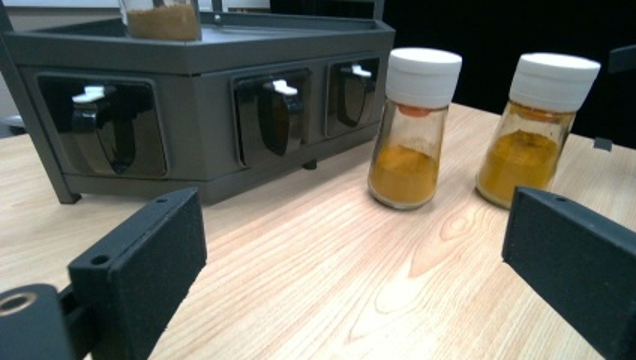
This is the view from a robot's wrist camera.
near-rack jar (x, y): (411, 126)
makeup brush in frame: No
pixel (464, 261) camera range: 0.252 meters
